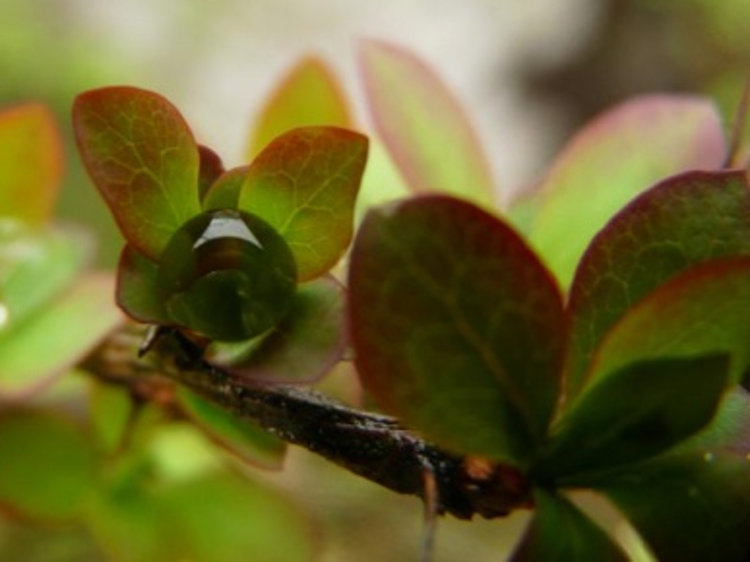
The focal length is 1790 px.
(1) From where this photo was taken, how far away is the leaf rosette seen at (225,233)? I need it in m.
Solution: The image puts the leaf rosette seen at (225,233) at a depth of 0.065 m.
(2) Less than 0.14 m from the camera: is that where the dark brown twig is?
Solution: Yes.
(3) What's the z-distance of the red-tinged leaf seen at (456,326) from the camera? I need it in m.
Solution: The red-tinged leaf seen at (456,326) sits 0.060 m from the camera.
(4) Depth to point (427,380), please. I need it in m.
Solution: The depth at point (427,380) is 0.061 m.
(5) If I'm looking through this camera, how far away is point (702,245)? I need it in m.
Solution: The range from the camera to point (702,245) is 0.064 m.
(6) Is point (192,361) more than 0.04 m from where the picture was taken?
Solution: Yes.
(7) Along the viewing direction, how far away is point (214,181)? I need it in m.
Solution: The depth of point (214,181) is 0.066 m.
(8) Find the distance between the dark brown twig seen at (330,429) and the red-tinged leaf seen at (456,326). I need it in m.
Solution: The vector from the dark brown twig seen at (330,429) to the red-tinged leaf seen at (456,326) has a length of 0.008 m.
